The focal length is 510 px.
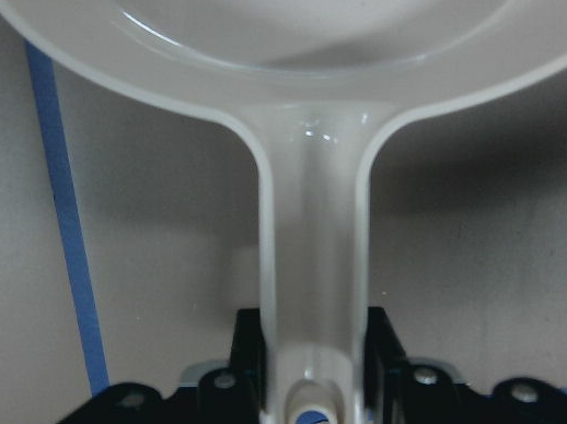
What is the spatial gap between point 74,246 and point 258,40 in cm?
12.4

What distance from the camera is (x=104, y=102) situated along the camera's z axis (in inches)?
8.49

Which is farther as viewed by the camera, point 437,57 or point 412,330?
point 412,330

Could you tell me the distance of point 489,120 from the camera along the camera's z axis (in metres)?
0.22

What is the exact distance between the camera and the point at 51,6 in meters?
0.15

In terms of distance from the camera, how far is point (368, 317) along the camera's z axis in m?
0.15

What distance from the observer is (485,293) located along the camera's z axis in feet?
0.79

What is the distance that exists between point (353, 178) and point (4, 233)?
16.9 centimetres

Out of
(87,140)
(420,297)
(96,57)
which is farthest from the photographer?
(420,297)

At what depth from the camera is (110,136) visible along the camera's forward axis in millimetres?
219

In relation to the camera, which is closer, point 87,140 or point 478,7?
point 478,7

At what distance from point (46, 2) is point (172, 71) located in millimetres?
41

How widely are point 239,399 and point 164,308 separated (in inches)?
5.71

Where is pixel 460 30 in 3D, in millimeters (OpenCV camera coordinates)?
(63, -65, 183)

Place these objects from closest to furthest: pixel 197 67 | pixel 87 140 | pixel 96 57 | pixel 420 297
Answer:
pixel 96 57
pixel 197 67
pixel 87 140
pixel 420 297

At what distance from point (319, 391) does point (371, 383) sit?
0.02m

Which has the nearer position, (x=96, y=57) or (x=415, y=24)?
(x=96, y=57)

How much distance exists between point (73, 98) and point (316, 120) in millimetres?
121

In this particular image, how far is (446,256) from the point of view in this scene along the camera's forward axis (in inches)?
9.30

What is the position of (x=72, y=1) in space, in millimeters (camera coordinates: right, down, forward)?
(-66, -66, 160)

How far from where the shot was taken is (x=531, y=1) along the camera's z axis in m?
0.18

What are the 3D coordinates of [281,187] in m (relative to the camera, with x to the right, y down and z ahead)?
(0.000, -0.007, 0.147)

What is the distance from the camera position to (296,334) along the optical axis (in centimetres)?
14.9
